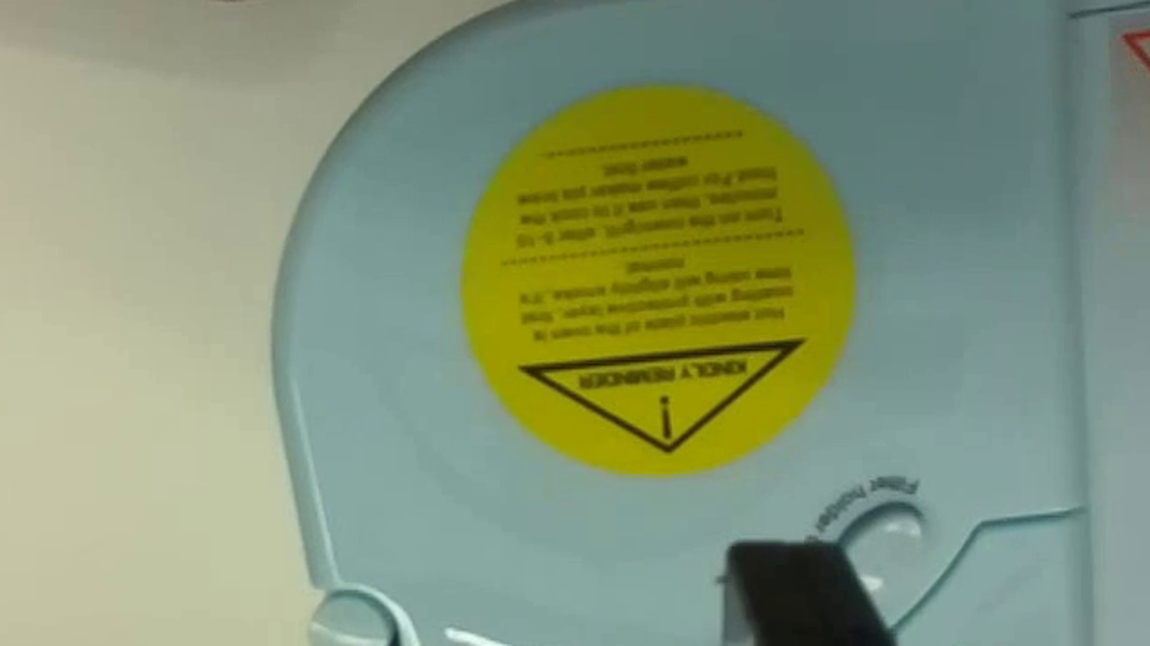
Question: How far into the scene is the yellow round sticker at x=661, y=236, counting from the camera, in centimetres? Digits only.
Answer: 22

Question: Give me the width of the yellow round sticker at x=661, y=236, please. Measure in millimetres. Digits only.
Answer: 64

